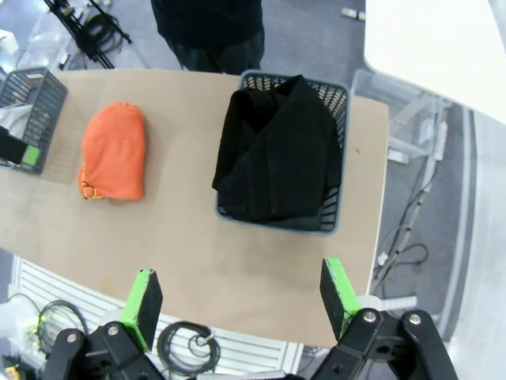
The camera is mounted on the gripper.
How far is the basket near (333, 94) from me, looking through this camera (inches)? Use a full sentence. The z-distance from the camera to the basket near (333, 94) is 22.1 inches.
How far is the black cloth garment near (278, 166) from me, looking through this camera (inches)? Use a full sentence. The z-distance from the camera to the black cloth garment near (278, 166) is 17.7 inches.
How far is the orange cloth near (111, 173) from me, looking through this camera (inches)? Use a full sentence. The z-distance from the camera to the orange cloth near (111, 173) is 24.0 inches.
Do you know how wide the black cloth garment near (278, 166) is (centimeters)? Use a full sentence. Width-wise, the black cloth garment near (278, 166) comes in at 22.4 centimeters.
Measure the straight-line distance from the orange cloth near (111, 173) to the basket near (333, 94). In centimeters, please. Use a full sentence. The distance from the orange cloth near (111, 173) to the basket near (333, 94) is 52.1 centimeters.
